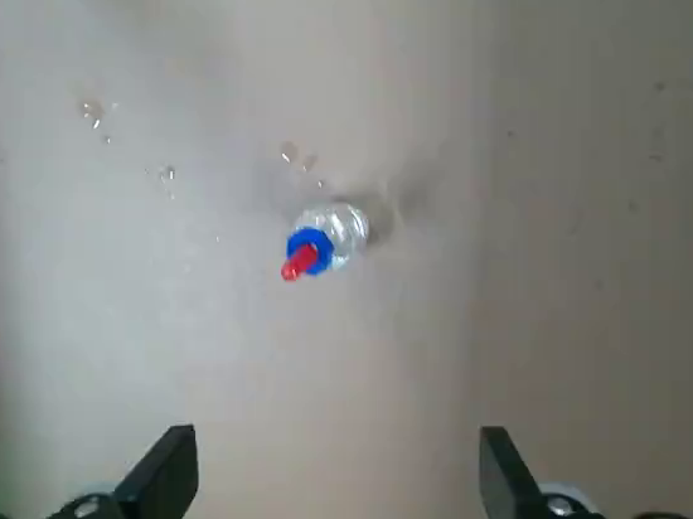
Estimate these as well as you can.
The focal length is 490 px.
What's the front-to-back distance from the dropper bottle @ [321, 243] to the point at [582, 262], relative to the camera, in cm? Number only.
5.9
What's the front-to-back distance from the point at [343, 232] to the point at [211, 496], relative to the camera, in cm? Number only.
17.6
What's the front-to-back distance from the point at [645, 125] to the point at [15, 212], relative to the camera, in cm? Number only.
15.6
